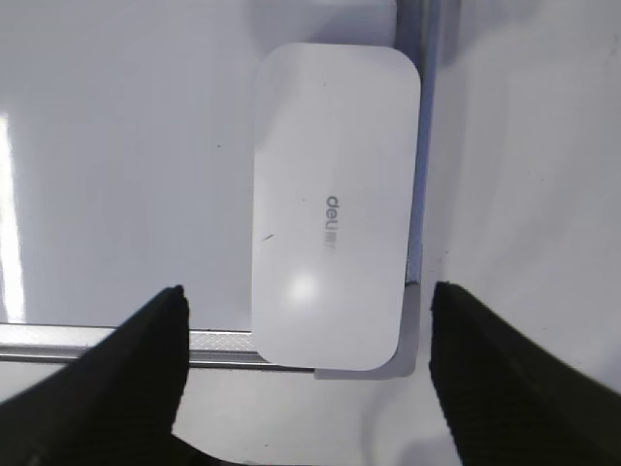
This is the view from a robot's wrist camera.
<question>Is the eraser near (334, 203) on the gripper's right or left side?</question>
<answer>Going by the photo, right.</answer>
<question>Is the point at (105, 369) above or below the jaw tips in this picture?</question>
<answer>The point at (105, 369) appears below the jaw tips in the picture.</answer>
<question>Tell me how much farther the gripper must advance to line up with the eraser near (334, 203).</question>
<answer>About 0.065 m, forward only.</answer>
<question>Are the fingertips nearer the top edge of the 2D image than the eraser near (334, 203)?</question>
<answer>No.</answer>
